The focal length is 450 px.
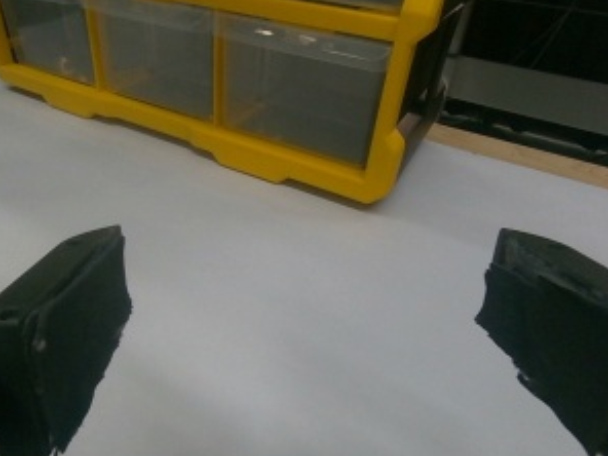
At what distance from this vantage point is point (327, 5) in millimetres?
254

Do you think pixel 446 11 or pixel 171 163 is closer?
pixel 446 11

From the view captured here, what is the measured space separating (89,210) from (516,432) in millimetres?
254

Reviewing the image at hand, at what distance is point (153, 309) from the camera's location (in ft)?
0.70

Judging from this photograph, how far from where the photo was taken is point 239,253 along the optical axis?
0.840ft

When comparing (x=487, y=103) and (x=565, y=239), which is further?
(x=487, y=103)

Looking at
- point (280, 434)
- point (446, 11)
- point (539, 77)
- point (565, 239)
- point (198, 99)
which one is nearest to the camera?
point (280, 434)

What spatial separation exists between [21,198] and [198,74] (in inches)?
5.81

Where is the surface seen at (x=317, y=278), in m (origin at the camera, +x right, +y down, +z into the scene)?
(0.007, 0.028, 0.247)

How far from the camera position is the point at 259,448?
167 millimetres

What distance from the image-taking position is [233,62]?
299 millimetres

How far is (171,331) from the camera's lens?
205 mm

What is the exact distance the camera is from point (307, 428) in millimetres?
177

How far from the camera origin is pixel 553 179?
37.0 centimetres

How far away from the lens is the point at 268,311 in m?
0.22

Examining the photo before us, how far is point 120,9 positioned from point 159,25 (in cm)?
3.0

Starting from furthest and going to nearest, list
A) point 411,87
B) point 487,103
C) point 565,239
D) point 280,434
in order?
point 487,103
point 565,239
point 411,87
point 280,434

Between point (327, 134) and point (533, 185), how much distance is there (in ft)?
0.57

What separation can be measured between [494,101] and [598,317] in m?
1.85

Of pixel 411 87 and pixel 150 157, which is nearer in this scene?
pixel 411 87

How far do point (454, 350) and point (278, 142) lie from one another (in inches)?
6.96

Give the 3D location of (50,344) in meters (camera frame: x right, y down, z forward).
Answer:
(-0.039, 0.018, 0.065)

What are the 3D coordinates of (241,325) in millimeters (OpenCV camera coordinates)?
(-31, 47, 214)
